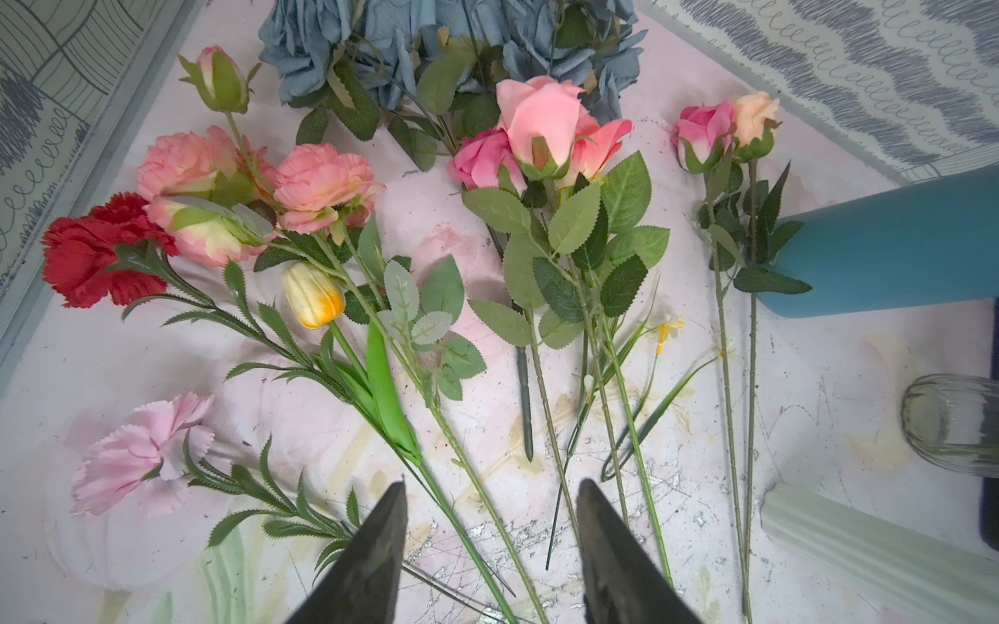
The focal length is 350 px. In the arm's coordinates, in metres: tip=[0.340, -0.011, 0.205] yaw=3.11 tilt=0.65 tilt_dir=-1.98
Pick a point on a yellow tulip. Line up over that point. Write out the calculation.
Yellow tulip: at (314, 295)
Where the gripper would land: (428, 408)
Error right in the image: about -0.078 m
Error up in the image: about 0.074 m
Image right, in the arm's axes = (cos(yaw), sin(yaw)) = (cos(3.11), sin(3.11)) = (-1.000, 0.032)
Image up, in the arm's axes = (-sin(yaw), cos(yaw)) = (-0.032, -1.000)
Move = error right * image right + error up * image up = -0.078 * (-1.000, 0.032) + 0.074 * (-0.032, -1.000) = (0.076, -0.076) m
Target = tip + move = (0.340, -0.011) + (0.076, -0.076) = (0.416, -0.087) m
Length of the move = sqrt(0.076^2 + (-0.076)^2) = 0.107 m
Lined up to begin with (within 0.02 m)? 0.107 >= 0.02, so no
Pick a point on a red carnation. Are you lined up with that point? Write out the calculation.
Red carnation: at (78, 241)
Where the gripper would land: (428, 408)
Error right in the image: about -0.187 m
Error up in the image: about 0.092 m
Image right, in the arm's axes = (cos(yaw), sin(yaw)) = (cos(3.11), sin(3.11)) = (-1.000, 0.032)
Image up, in the arm's axes = (-sin(yaw), cos(yaw)) = (-0.032, -1.000)
Move = error right * image right + error up * image up = -0.187 * (-1.000, 0.032) + 0.092 * (-0.032, -1.000) = (0.184, -0.098) m
Target = tip + move = (0.340, -0.011) + (0.184, -0.098) = (0.524, -0.109) m
Length of the move = sqrt(0.184^2 + (-0.098)^2) = 0.208 m
Lined up (within 0.02 m)? 0.208 >= 0.02, so no
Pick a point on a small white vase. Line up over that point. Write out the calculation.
Small white vase: at (823, 538)
Where the gripper would land: (428, 408)
Error right in the image: about 0.334 m
Error up in the image: about -0.111 m
Image right, in the arm's axes = (cos(yaw), sin(yaw)) = (cos(3.11), sin(3.11)) = (-1.000, 0.032)
Image up, in the arm's axes = (-sin(yaw), cos(yaw)) = (-0.032, -1.000)
Move = error right * image right + error up * image up = 0.334 * (-1.000, 0.032) + (-0.111) * (-0.032, -1.000) = (-0.330, 0.122) m
Target = tip + move = (0.340, -0.011) + (-0.330, 0.122) = (0.010, 0.111) m
Length of the move = sqrt((-0.330)^2 + 0.122^2) = 0.352 m
Lined up to begin with (within 0.02 m)? 0.352 >= 0.02, so no
